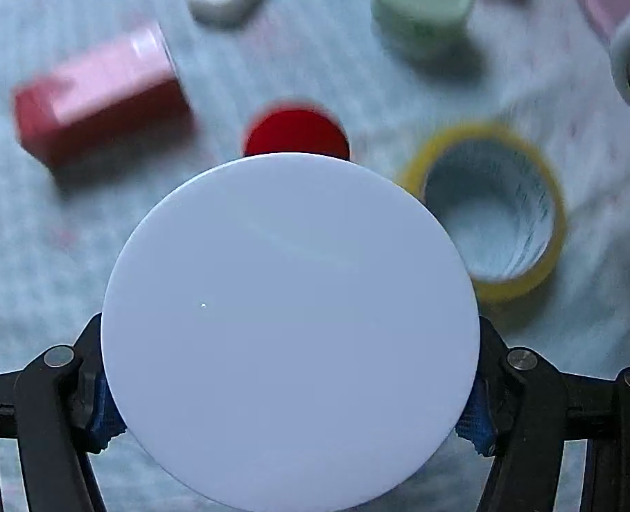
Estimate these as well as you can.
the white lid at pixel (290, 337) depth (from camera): 2.9 inches.
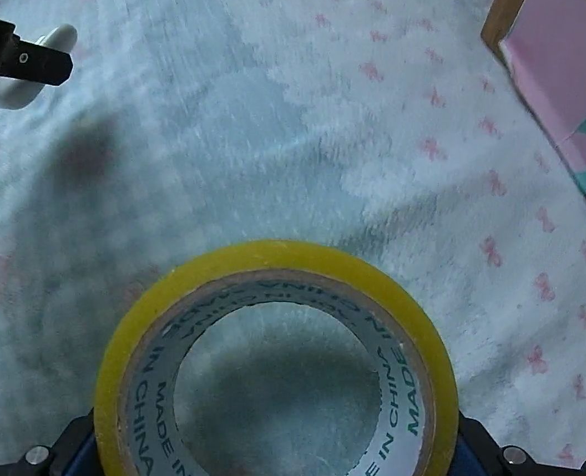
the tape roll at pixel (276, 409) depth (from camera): 5.0 inches.
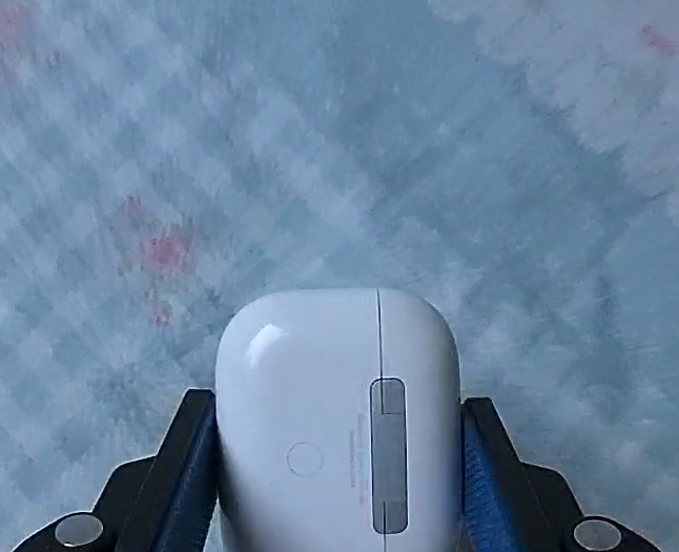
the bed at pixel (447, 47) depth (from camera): 7.3 inches.
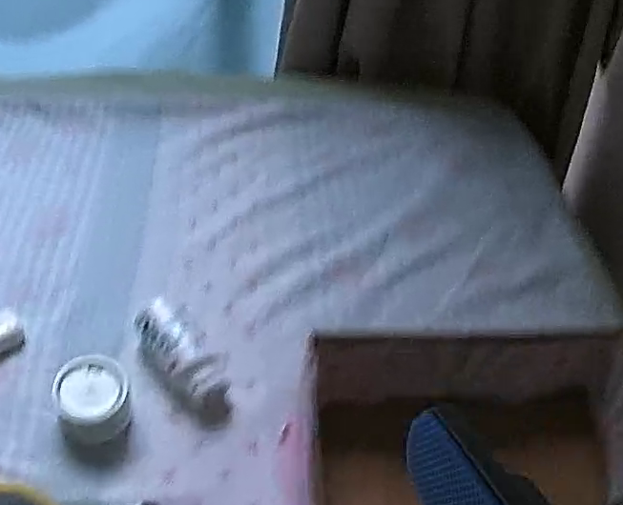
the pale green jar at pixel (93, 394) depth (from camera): 18.1 inches.
